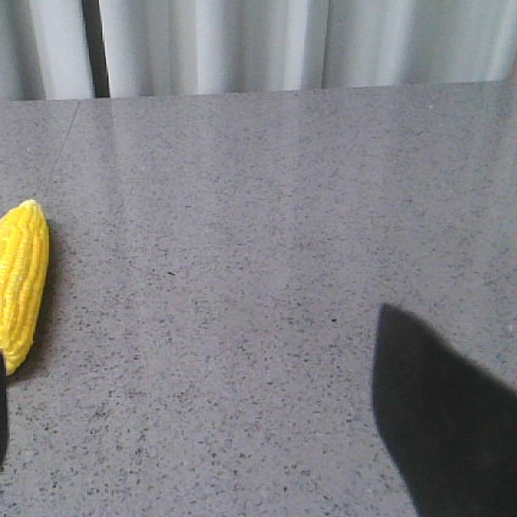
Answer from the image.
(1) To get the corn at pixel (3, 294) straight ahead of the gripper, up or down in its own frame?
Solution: down
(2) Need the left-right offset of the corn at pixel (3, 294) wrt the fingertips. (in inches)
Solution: left by 4.6
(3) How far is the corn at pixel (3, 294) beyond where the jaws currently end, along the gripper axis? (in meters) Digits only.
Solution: 0.237
